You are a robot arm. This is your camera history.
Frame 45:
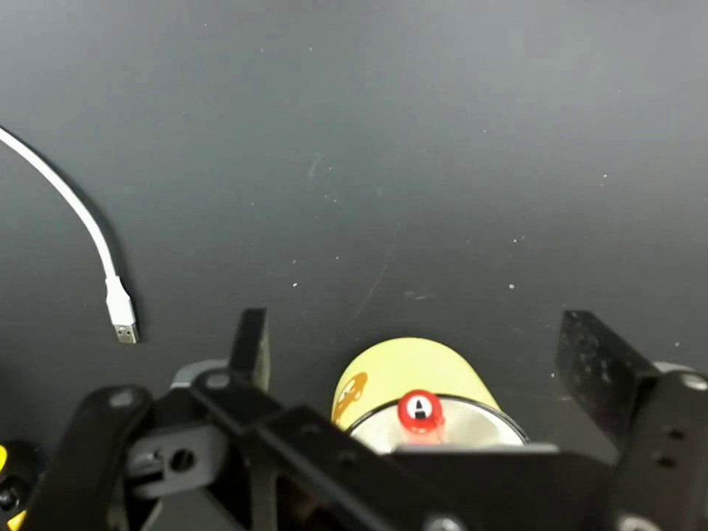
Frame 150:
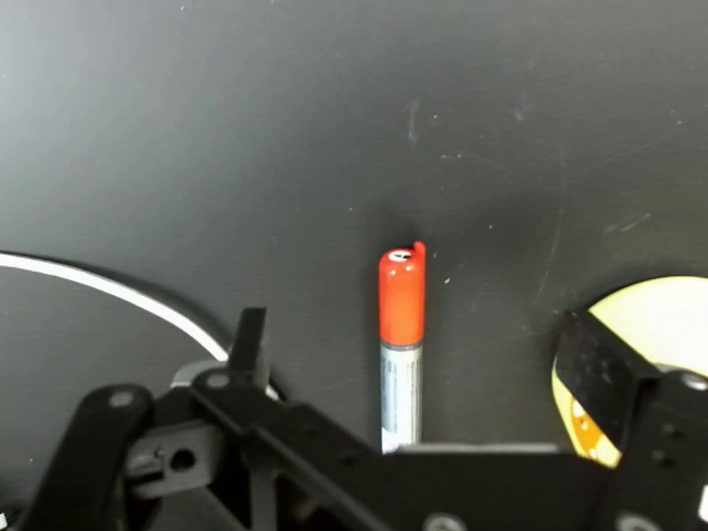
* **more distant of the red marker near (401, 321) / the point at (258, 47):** The red marker near (401, 321).
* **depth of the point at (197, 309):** 24 cm.
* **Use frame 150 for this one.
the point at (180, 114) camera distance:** 20 cm.
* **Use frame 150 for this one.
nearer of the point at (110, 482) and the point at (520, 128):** The point at (110, 482).
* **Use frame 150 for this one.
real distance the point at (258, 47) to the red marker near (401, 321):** 12 cm.
